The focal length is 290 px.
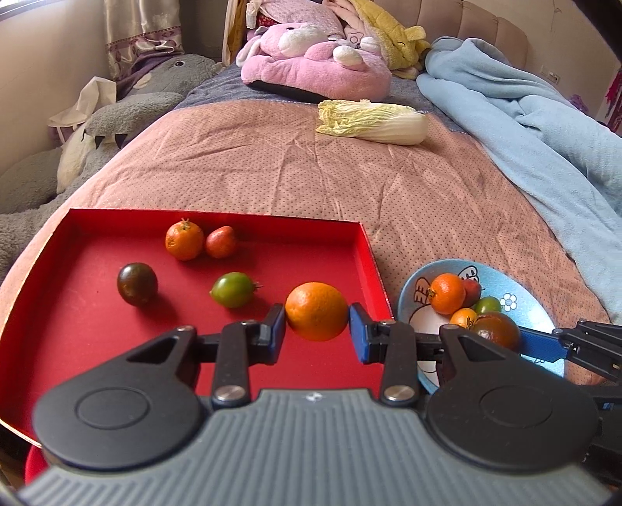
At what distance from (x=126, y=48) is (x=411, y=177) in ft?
4.981

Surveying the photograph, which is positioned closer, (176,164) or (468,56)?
(176,164)

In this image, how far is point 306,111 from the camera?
0.554 meters

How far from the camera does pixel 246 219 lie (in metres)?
0.280

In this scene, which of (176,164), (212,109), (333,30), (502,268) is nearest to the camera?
(502,268)

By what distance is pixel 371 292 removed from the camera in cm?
25.6

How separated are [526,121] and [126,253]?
821mm

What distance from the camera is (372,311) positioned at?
0.249 m

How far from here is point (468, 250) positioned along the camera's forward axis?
329 millimetres

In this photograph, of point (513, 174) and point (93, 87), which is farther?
point (93, 87)

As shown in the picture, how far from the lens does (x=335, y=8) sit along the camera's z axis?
104.0cm

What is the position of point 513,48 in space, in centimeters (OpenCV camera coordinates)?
(147.7, -141.6, 139.9)

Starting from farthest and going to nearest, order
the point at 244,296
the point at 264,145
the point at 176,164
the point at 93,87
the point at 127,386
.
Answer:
the point at 93,87
the point at 264,145
the point at 176,164
the point at 244,296
the point at 127,386

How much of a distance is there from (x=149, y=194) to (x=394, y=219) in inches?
12.47

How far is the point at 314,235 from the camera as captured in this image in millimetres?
298

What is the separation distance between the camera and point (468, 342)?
0.084 metres

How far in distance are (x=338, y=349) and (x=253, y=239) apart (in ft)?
0.457

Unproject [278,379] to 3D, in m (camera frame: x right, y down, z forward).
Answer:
(-0.027, 0.105, 0.198)

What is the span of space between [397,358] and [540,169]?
0.557 metres

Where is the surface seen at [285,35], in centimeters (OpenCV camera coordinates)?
(-7.0, -48.9, 56.6)

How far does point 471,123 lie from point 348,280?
0.572 m

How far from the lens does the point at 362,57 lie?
1.852 feet

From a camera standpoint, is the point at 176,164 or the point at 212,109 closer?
the point at 176,164
